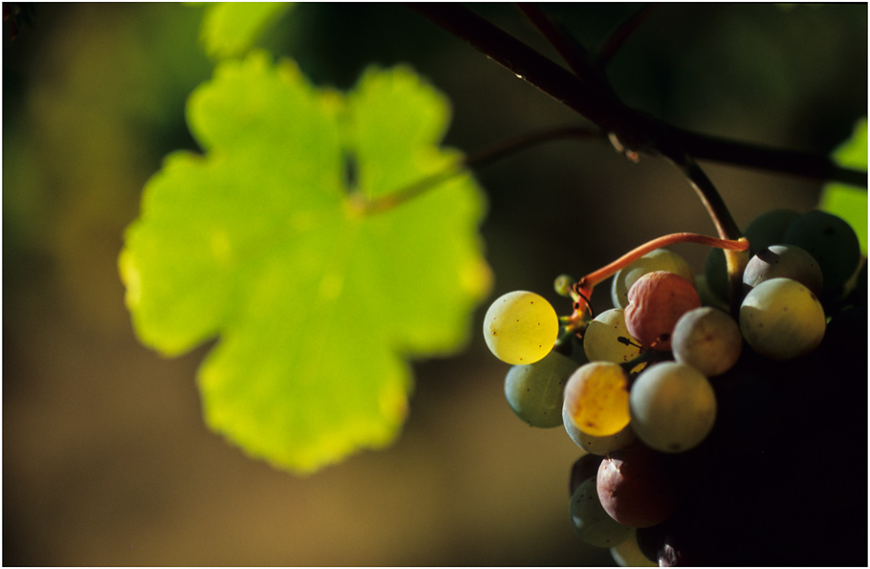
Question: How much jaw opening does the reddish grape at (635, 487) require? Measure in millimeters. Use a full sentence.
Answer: To grasp the reddish grape at (635, 487), the gripper must open about 13 millimetres.

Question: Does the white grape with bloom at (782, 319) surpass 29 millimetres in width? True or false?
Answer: false

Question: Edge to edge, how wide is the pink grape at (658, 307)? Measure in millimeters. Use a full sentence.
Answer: The pink grape at (658, 307) has a width of 12 millimetres.

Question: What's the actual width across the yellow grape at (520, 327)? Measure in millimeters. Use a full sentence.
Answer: The true width of the yellow grape at (520, 327) is 13 millimetres.

